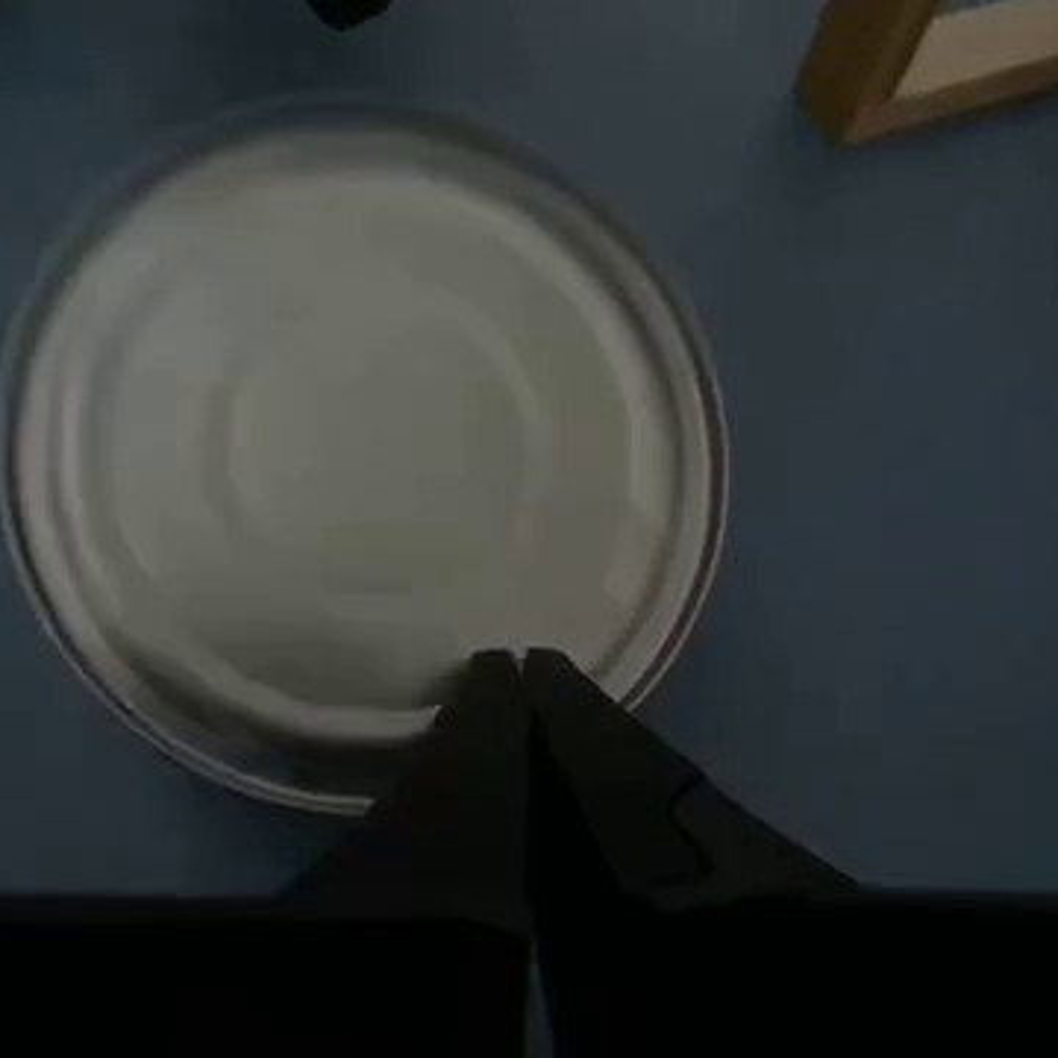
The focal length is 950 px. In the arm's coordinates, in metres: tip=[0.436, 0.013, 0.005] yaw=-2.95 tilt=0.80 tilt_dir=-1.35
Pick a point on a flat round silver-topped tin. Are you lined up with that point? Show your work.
Flat round silver-topped tin: at (362, 442)
Going straight down, the gripper lands at: (497, 765)
Error right in the image: about -0.019 m
Error up in the image: about 0.037 m
Image right, in the arm's axes = (cos(yaw), sin(yaw)) = (cos(-2.95), sin(-2.95)) = (-0.982, -0.190)
Image up, in the arm's axes = (-sin(yaw), cos(yaw)) = (0.190, -0.982)
Move = error right * image right + error up * image up = -0.019 * (-0.982, -0.190) + 0.037 * (0.190, -0.982) = (0.026, -0.033) m
New position = tip + move = (0.436, 0.013) + (0.026, -0.033) = (0.462, -0.020) m
Distance to move = sqrt(0.026^2 + (-0.033)^2) = 0.042 m
Lined up (within 0.02 m)? 0.042 >= 0.02, so no
